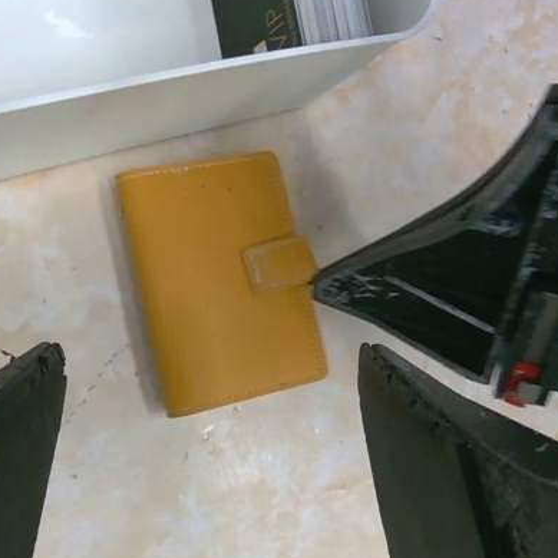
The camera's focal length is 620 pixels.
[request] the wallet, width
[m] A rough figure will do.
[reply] 0.08 m
